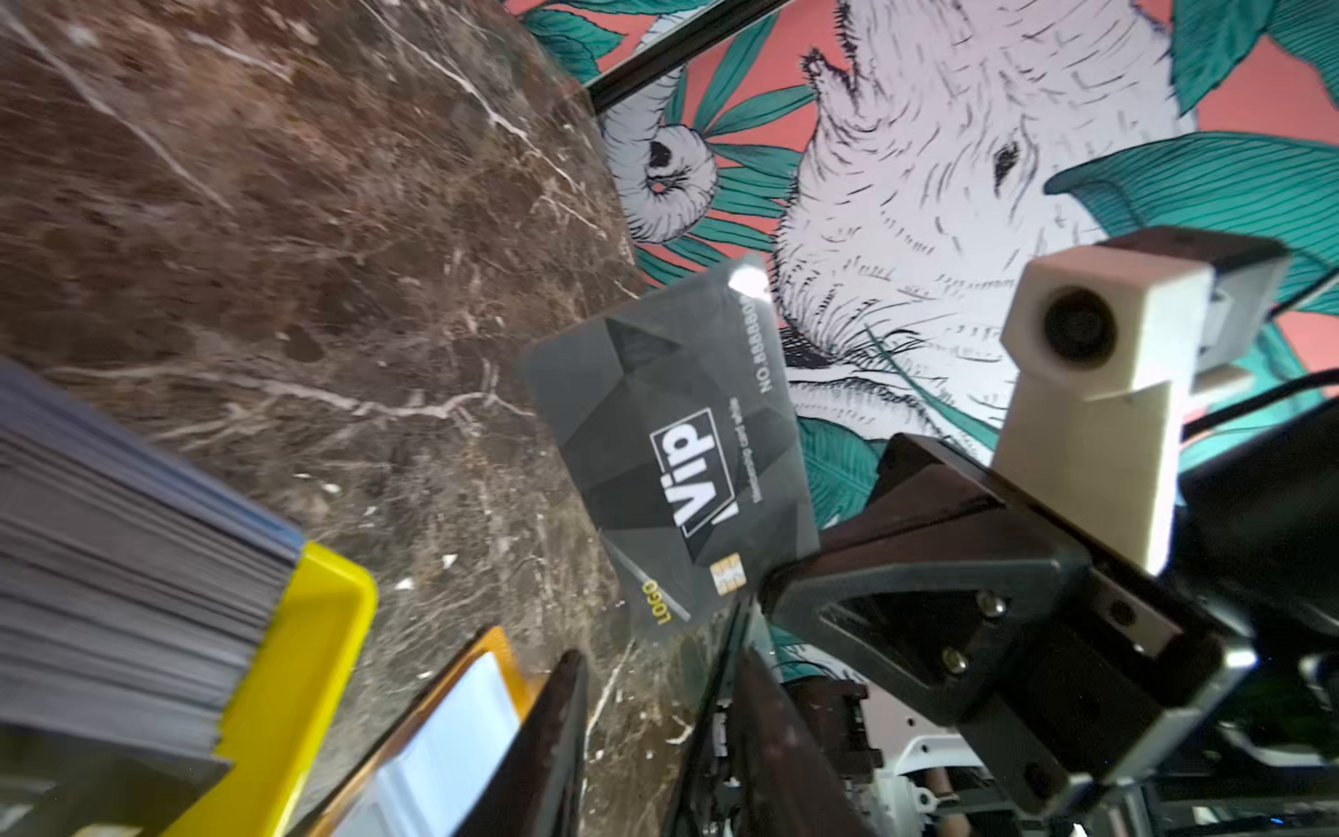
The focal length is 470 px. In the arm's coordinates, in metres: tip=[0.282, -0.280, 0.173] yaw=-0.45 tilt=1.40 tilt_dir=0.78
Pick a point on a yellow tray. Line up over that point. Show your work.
Yellow tray: pixel (281, 710)
Spot straight below the gripper: (240, 737)
Error right in the picture: about 0.005 m
Error up in the picture: about 0.007 m
Picture right, in the arm's axes = (cos(yaw), sin(yaw)) = (cos(-0.45), sin(-0.45)) = (0.900, -0.435)
Picture up, in the arm's axes = (-sin(yaw), cos(yaw)) = (0.435, 0.900)
Move = error right * picture right + error up * picture up = 0.005 * (0.900, -0.435) + 0.007 * (0.435, 0.900) = (0.008, 0.004) m
Goal = tip + move = (0.282, -0.280) + (0.008, 0.004) = (0.290, -0.276) m
Length of the move = sqrt(0.008^2 + 0.004^2) = 0.009 m
Lined up before moving (within 0.02 m)? 0.009 < 0.02, so yes
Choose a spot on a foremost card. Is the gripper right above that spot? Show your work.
Foremost card: pixel (662, 399)
Spot straight below the gripper: (240, 737)
Error right in the picture: about -0.022 m, after correcting for the viewing angle (in raw pixels, the point is right of the landing spot)
Error up in the picture: about 0.046 m
Picture right, in the arm's axes = (cos(yaw), sin(yaw)) = (cos(-0.45), sin(-0.45)) = (0.900, -0.435)
Picture up, in the arm's axes = (-sin(yaw), cos(yaw)) = (0.435, 0.900)
Move = error right * picture right + error up * picture up = -0.022 * (0.900, -0.435) + 0.046 * (0.435, 0.900) = (0.000, 0.051) m
Goal = tip + move = (0.282, -0.280) + (0.000, 0.051) = (0.282, -0.229) m
Length of the move = sqrt(0.000^2 + 0.051^2) = 0.051 m
Lined up (within 0.02 m)? 0.051 >= 0.02, so no
